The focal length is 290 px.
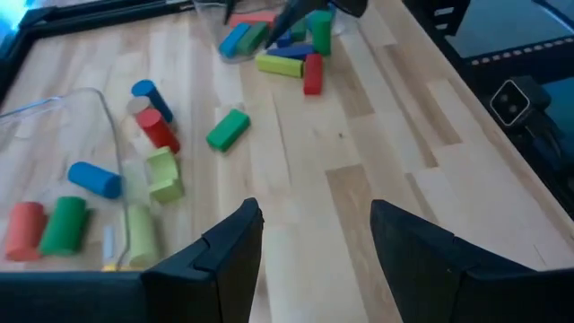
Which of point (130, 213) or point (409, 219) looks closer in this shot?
point (409, 219)

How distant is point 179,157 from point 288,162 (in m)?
0.147

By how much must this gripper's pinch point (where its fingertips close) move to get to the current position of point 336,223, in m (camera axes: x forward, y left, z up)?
(0.207, -0.041, -0.046)

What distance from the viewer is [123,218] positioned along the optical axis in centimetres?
34.4

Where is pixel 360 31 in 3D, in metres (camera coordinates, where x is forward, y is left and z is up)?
(0.499, -0.123, 0.229)

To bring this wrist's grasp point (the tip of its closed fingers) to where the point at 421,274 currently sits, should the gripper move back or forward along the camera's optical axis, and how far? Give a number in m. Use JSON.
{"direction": "back", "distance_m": 0.037}

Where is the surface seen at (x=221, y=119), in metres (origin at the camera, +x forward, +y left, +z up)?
(0.417, 0.099, 0.064)

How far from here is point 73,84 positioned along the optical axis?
49.4 cm

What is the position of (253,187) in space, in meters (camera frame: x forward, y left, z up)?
(0.351, 0.044, -0.028)

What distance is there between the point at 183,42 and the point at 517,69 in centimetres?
166.0

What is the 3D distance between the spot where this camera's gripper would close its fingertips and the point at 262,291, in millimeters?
209

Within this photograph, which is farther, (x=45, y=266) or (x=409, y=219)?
(x=45, y=266)

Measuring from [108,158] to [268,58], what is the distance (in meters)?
0.272

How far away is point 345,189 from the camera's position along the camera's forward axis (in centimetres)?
33.8

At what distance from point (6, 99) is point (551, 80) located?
1997 mm

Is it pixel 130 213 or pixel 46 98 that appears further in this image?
pixel 46 98

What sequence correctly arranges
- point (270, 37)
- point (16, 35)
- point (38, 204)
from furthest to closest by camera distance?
point (16, 35) → point (38, 204) → point (270, 37)

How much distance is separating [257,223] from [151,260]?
25.9 cm

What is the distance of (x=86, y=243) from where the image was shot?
1.087 feet

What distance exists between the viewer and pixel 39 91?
491mm

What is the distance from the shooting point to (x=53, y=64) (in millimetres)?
532

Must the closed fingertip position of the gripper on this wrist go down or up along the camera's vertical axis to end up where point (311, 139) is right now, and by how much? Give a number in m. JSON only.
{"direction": "up", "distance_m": 0.052}

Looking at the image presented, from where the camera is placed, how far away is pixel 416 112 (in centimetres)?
39.0

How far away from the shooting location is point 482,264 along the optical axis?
0.198 ft

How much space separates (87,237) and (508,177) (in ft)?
1.608

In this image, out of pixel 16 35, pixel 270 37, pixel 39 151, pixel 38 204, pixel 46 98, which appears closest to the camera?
pixel 270 37

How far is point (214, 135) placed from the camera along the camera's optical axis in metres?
0.383
